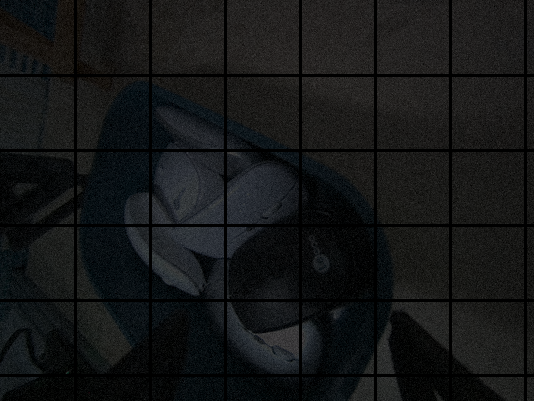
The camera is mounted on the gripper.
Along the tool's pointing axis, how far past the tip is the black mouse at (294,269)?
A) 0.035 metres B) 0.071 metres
A
